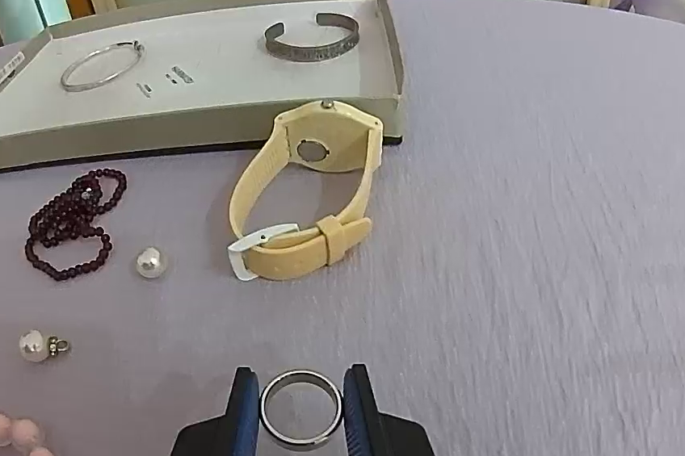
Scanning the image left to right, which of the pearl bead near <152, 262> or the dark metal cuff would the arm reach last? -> the dark metal cuff
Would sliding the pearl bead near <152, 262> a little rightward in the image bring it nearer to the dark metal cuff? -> yes
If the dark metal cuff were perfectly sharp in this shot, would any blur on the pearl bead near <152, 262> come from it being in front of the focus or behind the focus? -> in front of the focus
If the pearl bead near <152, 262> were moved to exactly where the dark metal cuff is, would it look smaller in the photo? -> yes
